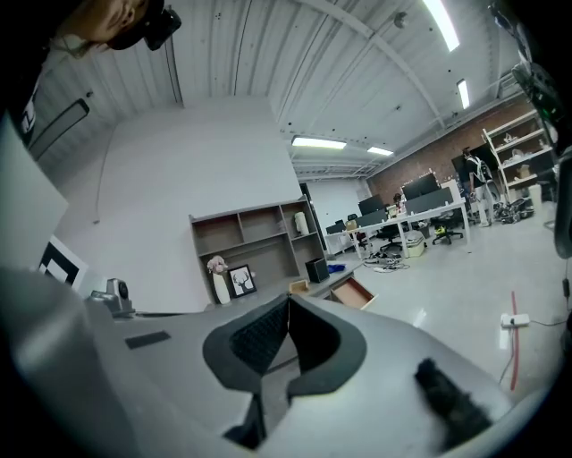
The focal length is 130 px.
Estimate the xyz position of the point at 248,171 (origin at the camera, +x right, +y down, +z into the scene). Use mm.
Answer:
(-355, -491, 1077)

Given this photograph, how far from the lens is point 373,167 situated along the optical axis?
452.0 cm

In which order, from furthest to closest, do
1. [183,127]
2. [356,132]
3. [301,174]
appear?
[301,174]
[356,132]
[183,127]

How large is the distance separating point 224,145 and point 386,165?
17.759 feet

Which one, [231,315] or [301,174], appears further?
[301,174]

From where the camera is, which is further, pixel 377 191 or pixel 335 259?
pixel 377 191

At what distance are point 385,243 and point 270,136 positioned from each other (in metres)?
3.890

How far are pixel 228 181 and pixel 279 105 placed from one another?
5.203 ft

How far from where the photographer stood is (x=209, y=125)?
1025 mm

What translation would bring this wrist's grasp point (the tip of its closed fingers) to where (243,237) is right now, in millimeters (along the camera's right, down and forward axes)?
(-291, 5, 740)

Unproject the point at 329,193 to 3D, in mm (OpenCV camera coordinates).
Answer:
(1411, -1236, 4587)

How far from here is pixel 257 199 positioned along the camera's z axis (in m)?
1.063

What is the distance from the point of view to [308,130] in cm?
225.3

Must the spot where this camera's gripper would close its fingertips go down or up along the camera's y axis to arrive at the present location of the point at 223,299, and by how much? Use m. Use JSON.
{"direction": "down", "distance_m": 0.386}

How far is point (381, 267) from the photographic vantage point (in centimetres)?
205.6

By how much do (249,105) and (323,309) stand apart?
197.4 cm

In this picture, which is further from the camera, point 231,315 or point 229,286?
point 229,286

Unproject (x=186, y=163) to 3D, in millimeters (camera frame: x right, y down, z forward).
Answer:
(-862, -546, 900)

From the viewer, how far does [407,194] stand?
1.851m

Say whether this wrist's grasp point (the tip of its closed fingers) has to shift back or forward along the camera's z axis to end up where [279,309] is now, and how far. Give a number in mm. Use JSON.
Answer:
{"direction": "back", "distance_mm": 18}

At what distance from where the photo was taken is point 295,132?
2266mm

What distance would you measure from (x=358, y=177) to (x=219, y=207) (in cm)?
561.6

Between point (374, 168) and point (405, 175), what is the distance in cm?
128.7

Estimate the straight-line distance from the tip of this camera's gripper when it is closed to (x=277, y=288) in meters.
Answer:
0.769

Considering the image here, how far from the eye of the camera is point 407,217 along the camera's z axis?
185.4 cm

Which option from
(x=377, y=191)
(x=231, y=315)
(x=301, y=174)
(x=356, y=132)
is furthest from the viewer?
(x=377, y=191)

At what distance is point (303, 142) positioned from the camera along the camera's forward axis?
201.0cm
